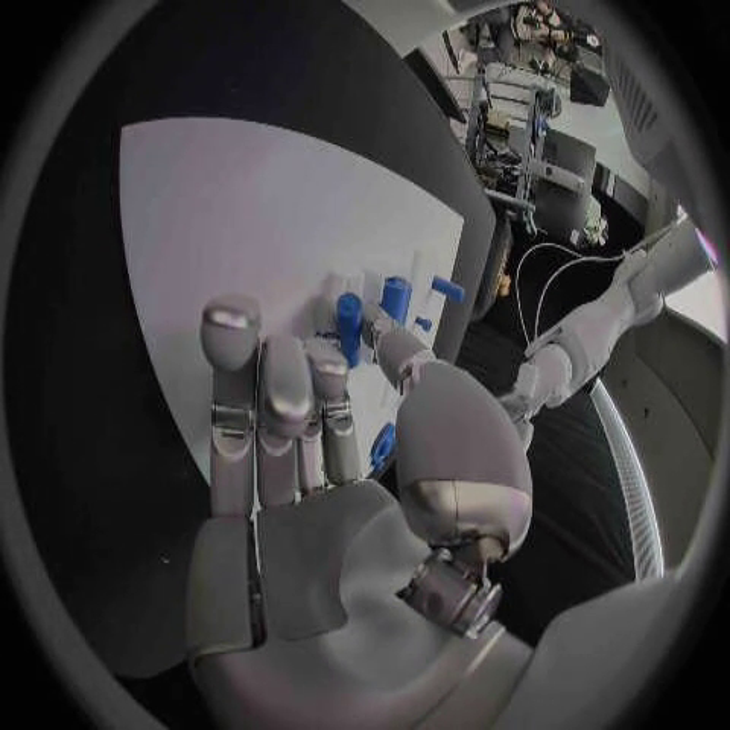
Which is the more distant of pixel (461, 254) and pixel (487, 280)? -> Pixel (487, 280), I'd say.
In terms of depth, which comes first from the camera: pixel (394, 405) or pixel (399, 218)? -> Pixel (399, 218), it seems.
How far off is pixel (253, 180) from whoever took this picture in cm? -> Looks like 7.4 cm.
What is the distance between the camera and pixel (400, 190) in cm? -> That's 14.8 cm.
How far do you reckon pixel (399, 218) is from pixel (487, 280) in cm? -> I'd say 145.3 cm.
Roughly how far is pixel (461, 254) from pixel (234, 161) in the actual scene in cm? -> Approximately 37.4 cm.
